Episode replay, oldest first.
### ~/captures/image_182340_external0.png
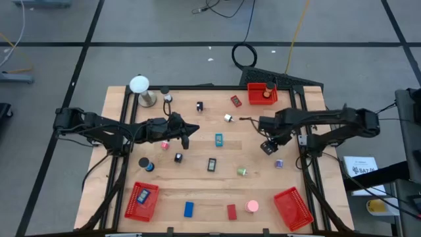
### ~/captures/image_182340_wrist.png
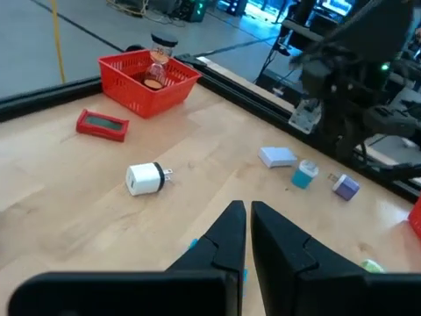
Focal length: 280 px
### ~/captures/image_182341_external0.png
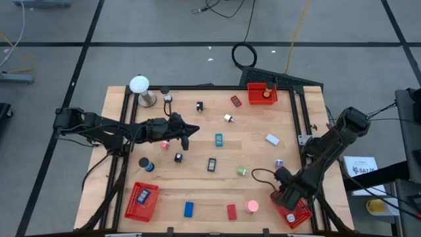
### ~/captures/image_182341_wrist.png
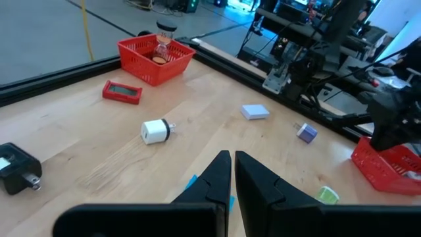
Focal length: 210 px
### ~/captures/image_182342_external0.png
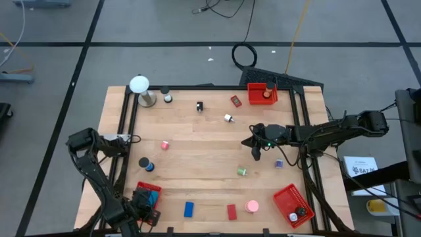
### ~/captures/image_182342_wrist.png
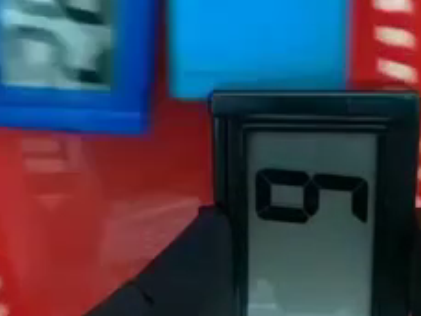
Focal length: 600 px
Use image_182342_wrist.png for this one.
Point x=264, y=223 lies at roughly 9.5 cm from the camera.
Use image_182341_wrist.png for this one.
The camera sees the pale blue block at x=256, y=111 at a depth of 47.3 cm.
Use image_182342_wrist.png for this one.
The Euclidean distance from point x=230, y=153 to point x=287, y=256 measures 1.9 cm.
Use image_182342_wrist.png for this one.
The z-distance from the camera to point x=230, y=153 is 9.6 cm.
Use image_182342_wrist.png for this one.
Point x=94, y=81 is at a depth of 12.4 cm.
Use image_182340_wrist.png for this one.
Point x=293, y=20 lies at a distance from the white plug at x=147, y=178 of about 86.1 cm.
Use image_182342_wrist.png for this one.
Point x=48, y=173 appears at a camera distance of 14.3 cm.
